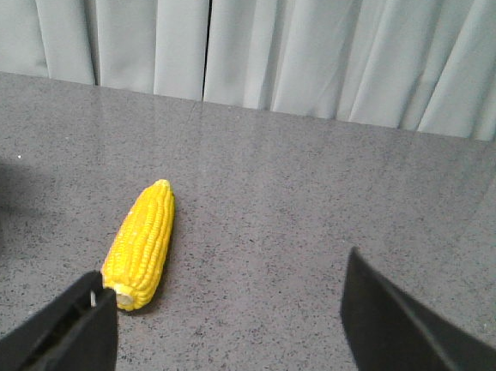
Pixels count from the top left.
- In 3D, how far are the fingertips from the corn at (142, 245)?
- 0.279 metres
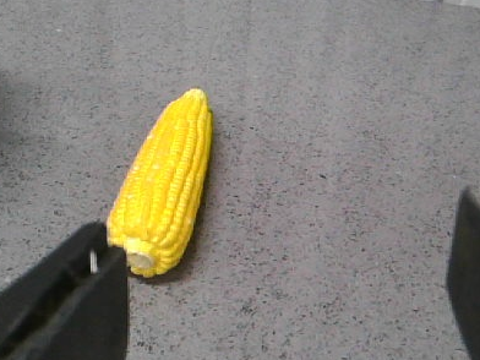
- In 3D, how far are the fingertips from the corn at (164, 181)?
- 0.277 metres
